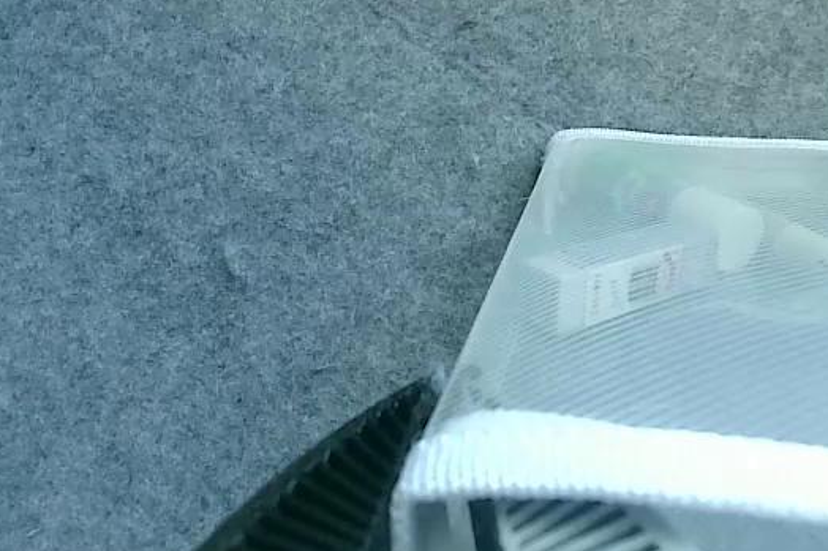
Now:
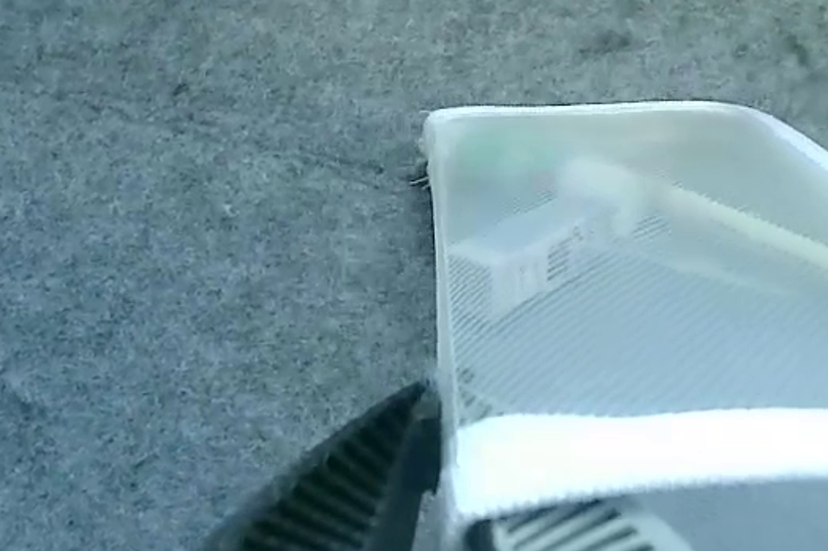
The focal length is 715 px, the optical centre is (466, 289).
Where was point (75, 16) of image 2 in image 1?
out of view
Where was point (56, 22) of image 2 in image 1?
out of view
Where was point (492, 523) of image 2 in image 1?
on the gripper
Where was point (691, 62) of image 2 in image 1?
out of view
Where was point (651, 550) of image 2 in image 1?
on the gripper
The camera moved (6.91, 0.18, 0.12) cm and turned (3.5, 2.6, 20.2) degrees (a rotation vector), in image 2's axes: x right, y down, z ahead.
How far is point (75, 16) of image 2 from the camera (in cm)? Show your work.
In image 1: out of view, so can't triangulate
Depth by eye: about 29.8 cm
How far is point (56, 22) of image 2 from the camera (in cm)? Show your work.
In image 1: out of view, so can't triangulate
Depth by eye: about 29.9 cm
